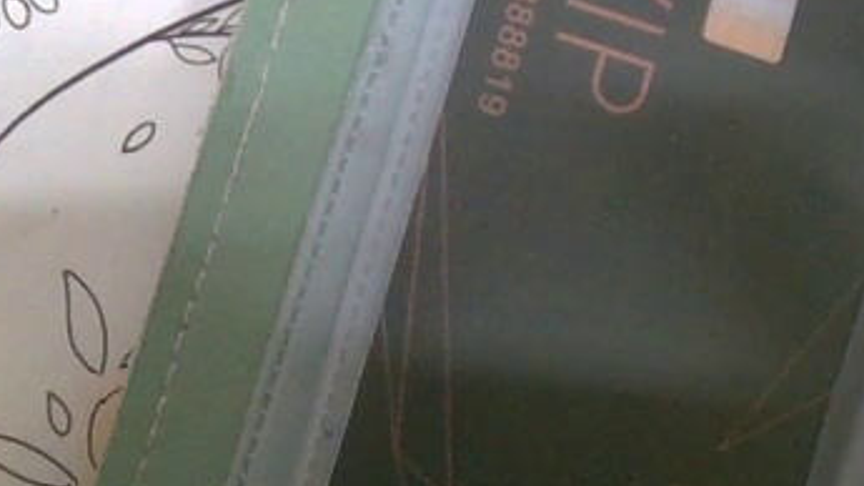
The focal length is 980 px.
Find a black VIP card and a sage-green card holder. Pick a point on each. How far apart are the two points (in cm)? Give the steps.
Black VIP card: pixel (702, 68), depth ~ 9.8 cm
Sage-green card holder: pixel (594, 48), depth ~ 9.7 cm
Difference in the image plane ~ 1.1 cm
Depth difference = 9.8 - 9.7 = 0.1 cm
Distance = sqrt(difference in the image plane**2 + depth difference**2) = sqrt(1.1**2 + 0.1**2) = 1.1 cm
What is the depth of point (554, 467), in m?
0.095
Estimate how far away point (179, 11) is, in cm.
9.9
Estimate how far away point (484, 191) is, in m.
0.096
